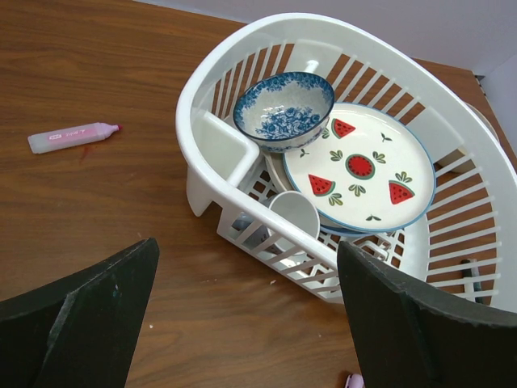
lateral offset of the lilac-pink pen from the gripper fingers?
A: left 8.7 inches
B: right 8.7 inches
A
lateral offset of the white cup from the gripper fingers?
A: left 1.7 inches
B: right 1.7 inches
B
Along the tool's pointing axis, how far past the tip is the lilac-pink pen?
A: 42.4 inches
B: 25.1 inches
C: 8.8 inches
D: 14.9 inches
C
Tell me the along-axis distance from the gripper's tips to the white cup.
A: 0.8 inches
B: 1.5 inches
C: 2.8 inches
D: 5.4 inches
D
